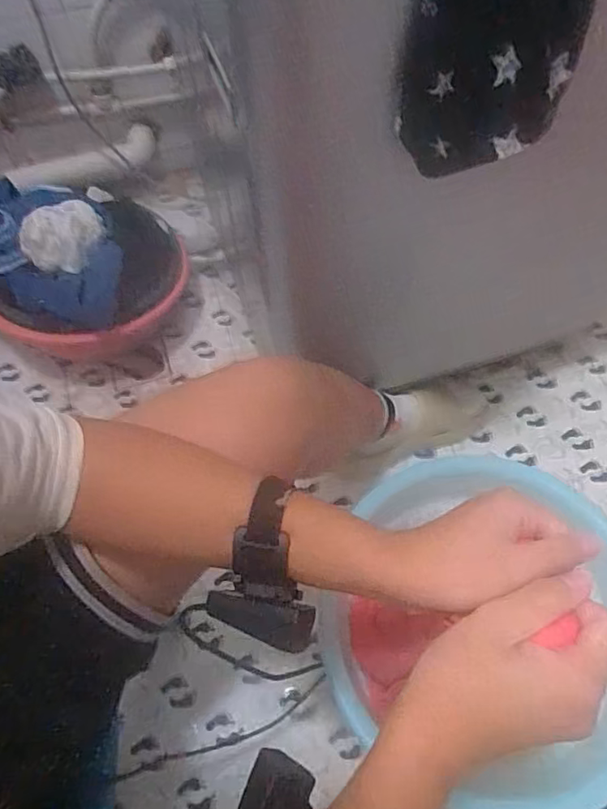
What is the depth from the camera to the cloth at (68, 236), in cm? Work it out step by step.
Edges: (18, 235), (105, 235)
Actual size parallel to the image plane ≈ 13.2 cm
Size in pixels = 105 - 18 = 87 px
Focal length ≈ 570 px
Depth = focal length × actual size / size in pixels = 570 × 13.2 / 87 = 86.5 cm
